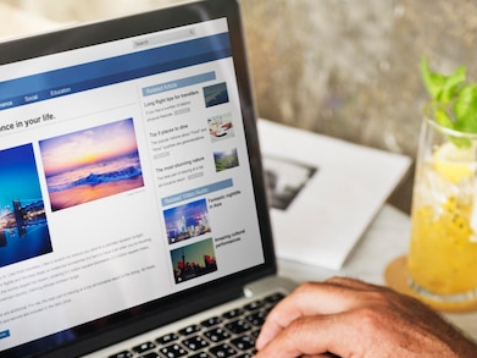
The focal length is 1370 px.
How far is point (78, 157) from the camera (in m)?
0.93
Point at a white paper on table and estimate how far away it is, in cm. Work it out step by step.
Pixel: (323, 191)
Edges: (298, 128), (345, 259)
Size in pixels = √((345 − 298)² + (259 − 128)²) = 139 px
Real size ≈ 11.9 cm
Distance from the camera = focal length × real size / size in pixels = 1370 × 11.9 / 139 = 117.3 cm
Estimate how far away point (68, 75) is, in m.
0.92
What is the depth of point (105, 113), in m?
0.94
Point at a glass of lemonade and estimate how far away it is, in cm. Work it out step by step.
Pixel: (450, 210)
Edges: (443, 303), (462, 132)
Size in pixels = √((462 − 443)² + (303 − 132)²) = 172 px
Real size ≈ 12.9 cm
Distance from the camera = focal length × real size / size in pixels = 1370 × 12.9 / 172 = 102.8 cm
